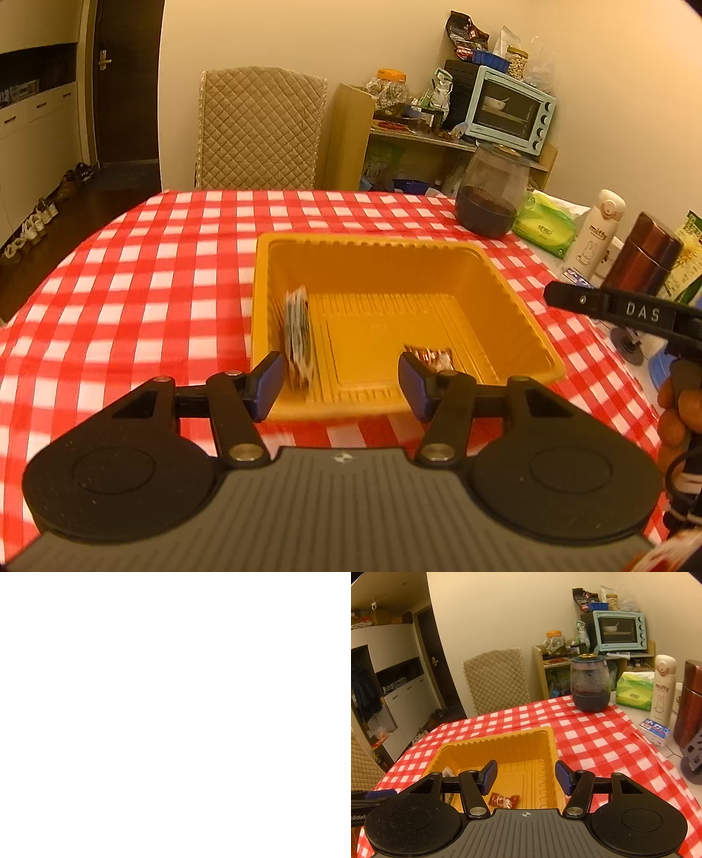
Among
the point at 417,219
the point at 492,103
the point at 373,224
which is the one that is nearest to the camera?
the point at 373,224

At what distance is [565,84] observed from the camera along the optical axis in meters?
0.98

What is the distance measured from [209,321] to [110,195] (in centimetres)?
243.2

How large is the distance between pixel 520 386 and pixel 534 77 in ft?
4.97

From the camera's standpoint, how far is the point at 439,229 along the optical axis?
562 mm

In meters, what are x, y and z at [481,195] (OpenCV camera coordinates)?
(0.250, -0.146, 0.536)

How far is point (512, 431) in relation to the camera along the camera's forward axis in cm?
6.1

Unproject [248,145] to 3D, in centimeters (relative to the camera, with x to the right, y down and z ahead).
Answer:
(-31.9, -45.1, 102.2)

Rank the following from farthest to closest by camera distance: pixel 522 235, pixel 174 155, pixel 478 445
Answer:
pixel 174 155 → pixel 522 235 → pixel 478 445

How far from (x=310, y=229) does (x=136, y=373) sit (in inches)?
12.59

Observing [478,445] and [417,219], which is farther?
[417,219]

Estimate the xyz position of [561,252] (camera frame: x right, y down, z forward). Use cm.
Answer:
(46.7, -5.3, 57.9)

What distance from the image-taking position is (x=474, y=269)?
383 mm

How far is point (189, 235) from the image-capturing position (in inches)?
16.61

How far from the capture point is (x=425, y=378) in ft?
0.33

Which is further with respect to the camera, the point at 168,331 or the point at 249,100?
the point at 249,100

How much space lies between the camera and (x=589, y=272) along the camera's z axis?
19.68 inches

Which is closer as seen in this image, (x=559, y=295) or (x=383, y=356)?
(x=559, y=295)

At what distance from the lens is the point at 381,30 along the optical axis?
1.05 metres

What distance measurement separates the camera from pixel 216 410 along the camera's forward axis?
76 millimetres

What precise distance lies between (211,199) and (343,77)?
95.1 cm

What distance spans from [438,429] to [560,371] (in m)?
0.26

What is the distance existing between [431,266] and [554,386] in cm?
21.5
